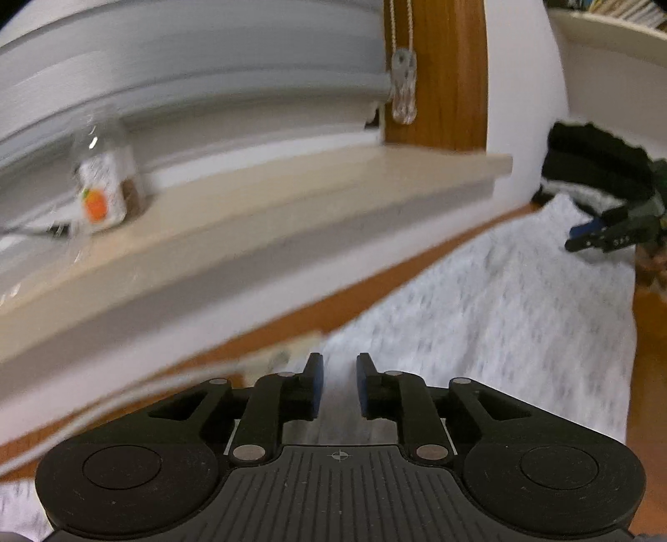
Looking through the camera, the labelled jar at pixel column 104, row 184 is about 15.0cm away.
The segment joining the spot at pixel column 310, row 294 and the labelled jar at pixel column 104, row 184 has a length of 19.4cm.
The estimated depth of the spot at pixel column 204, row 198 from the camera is 20.0cm.
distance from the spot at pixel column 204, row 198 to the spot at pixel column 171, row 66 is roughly 12.2cm
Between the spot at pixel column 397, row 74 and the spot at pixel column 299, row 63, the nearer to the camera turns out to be the spot at pixel column 299, row 63.
